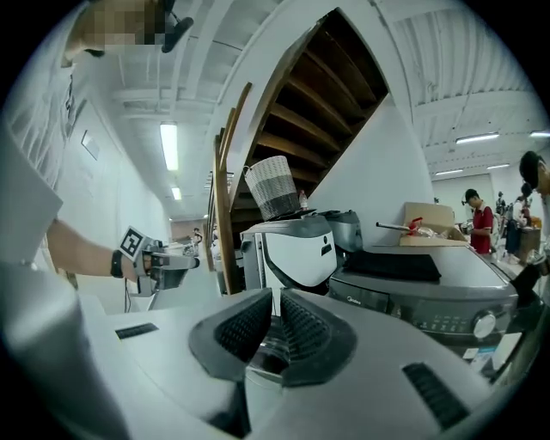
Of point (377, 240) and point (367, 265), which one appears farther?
point (377, 240)

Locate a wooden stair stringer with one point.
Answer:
(269, 97)

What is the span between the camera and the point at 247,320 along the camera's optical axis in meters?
0.08

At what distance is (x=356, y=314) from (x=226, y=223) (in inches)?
62.95

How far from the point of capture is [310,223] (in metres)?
0.79

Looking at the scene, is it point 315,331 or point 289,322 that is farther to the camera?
point 289,322

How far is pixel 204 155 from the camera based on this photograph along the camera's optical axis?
2163 millimetres

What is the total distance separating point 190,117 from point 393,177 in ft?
8.70

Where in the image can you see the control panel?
(438, 314)

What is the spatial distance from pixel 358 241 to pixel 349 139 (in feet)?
4.37

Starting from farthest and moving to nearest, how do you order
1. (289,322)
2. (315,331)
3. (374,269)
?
(374,269) > (289,322) > (315,331)

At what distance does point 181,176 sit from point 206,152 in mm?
1217

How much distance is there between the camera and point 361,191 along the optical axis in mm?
1474

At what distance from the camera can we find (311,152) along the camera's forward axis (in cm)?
145.9

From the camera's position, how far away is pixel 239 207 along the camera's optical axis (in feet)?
5.24

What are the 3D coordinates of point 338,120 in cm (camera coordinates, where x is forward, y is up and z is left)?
(111.6, 112.1, -68.9)

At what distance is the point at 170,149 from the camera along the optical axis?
1349 mm

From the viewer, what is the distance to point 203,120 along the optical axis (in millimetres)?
1378

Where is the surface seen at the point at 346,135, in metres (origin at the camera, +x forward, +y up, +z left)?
(1.368, 1.142, -0.930)
